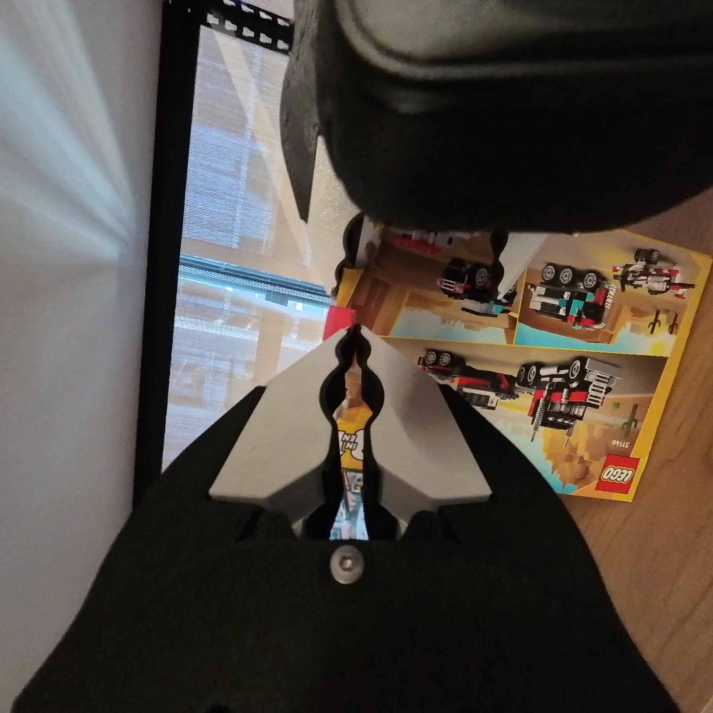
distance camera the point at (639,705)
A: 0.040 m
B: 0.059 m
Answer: A
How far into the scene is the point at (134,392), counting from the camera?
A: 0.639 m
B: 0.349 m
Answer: A
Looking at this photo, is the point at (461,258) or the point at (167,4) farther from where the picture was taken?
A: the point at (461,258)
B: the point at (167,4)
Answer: B
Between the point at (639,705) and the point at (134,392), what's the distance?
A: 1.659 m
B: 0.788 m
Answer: B
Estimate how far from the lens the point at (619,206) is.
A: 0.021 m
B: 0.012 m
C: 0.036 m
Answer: C
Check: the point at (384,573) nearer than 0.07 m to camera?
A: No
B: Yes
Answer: B
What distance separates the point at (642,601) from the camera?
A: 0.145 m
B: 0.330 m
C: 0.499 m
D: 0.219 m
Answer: D
